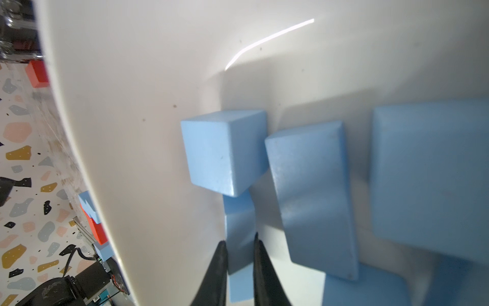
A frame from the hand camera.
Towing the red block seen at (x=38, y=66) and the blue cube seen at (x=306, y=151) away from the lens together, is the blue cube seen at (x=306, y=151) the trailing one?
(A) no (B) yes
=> B
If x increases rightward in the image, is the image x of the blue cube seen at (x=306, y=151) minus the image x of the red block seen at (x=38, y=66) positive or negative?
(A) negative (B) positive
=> B
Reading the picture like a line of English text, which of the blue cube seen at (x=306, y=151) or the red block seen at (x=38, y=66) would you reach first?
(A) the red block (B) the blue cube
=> A
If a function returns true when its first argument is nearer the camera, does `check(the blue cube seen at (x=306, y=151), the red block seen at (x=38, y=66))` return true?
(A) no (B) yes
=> B
